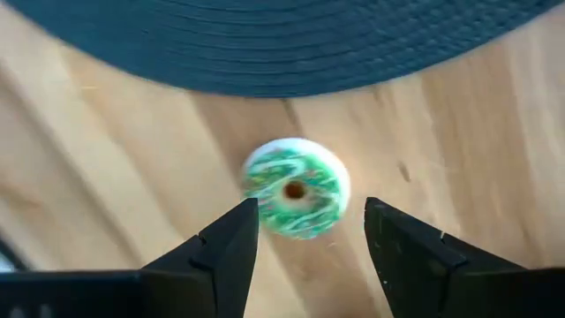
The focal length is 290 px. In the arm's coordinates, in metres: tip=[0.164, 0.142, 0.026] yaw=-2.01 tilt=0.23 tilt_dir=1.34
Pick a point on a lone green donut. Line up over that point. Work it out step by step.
Lone green donut: at (296, 187)
Spot straight below the gripper: (322, 185)
Offset right in the image ≈ -0.012 m
Offset up in the image ≈ -0.005 m
Image right, in the arm's axes = (cos(yaw), sin(yaw)) = (cos(-2.01), sin(-2.01)) = (-0.425, -0.905)
Image up, in the arm's axes = (-sin(yaw), cos(yaw)) = (0.905, -0.425)
Move = offset right × image right + offset up × image up = -0.012 × (-0.425, -0.905) + (-0.005) × (0.905, -0.425) = (0.001, 0.013) m
Goal = tip + move = (0.164, 0.142) + (0.001, 0.013) = (0.165, 0.155) m
Length of the move = √(0.001² + 0.013²) = 0.013 m
Lined up before moving (within 0.02 m)? 0.013 < 0.02, so yes
